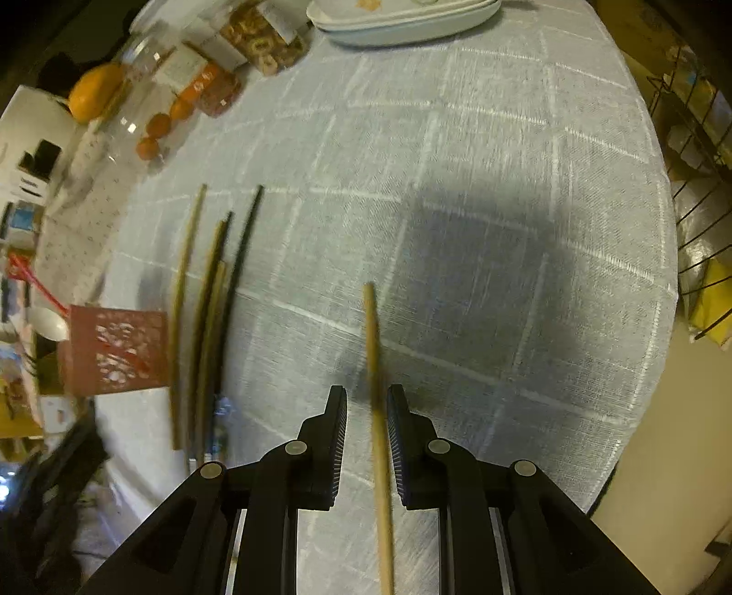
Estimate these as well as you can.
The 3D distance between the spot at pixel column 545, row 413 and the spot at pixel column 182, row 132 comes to 46.5 cm.
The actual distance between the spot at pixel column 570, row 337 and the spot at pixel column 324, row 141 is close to 18.4 cm.
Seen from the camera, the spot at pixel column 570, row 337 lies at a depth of 10.3 cm.
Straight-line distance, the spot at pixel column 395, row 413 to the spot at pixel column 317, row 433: 3.0 cm.
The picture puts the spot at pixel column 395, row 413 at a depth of 10.0 cm.
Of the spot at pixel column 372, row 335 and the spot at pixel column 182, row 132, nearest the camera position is the spot at pixel column 372, row 335.
